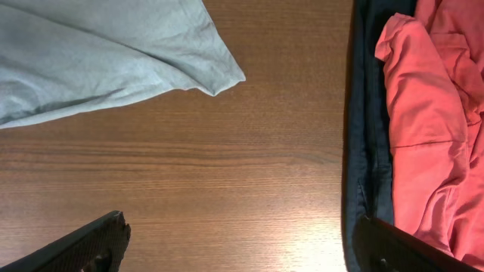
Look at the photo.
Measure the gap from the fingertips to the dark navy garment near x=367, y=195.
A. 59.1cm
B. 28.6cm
B. 28.6cm

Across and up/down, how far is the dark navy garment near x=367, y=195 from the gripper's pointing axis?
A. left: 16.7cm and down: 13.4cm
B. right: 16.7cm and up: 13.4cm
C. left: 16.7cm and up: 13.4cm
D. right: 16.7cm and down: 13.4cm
D. right: 16.7cm and down: 13.4cm

